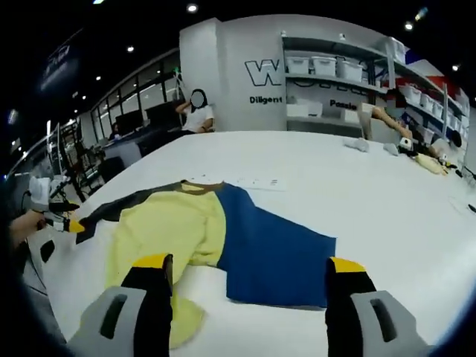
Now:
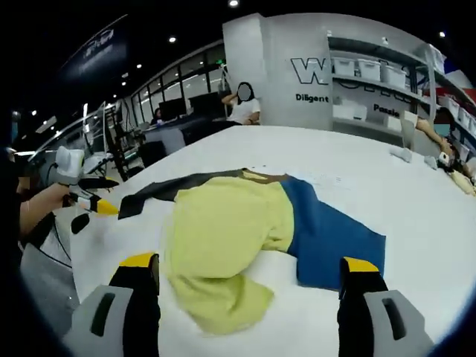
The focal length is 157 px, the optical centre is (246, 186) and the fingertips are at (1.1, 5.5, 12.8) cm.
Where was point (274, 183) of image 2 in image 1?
[210, 193]
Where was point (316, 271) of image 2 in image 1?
[247, 285]
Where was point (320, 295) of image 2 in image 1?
[252, 310]
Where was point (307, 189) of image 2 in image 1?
[242, 195]
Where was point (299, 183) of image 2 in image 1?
[234, 190]
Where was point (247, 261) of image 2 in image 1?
[175, 278]
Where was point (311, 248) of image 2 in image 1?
[243, 260]
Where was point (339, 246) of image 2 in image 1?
[276, 255]
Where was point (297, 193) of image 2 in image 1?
[232, 201]
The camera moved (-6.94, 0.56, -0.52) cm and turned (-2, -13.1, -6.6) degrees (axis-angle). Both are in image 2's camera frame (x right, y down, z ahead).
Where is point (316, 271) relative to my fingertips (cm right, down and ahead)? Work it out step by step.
In image 1: (247, 285)
Lens distortion: too large to triangulate
Depth ~ 17.6 cm
Right of the camera ~ 9.5 cm
Down from the camera ~ 11.7 cm
From the fingertips = (right, down, depth) - fingertips = (9.5, 11.7, 17.6) - (1.1, 5.5, 12.8) = (8.4, 6.2, 4.8) cm
If I closed now, would that point be between the fingertips? no
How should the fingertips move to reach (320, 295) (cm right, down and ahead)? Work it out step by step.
In image 1: (252, 310)
Lens distortion: too large to triangulate
Depth ~ 15.0 cm
Right of the camera ~ 9.5 cm
Down from the camera ~ 14.1 cm
From the fingertips = (right, down, depth) - fingertips = (9.5, 14.1, 15.0) - (1.1, 5.5, 12.8) = (8.4, 8.6, 2.2) cm
If I closed now, would that point be between the fingertips? no
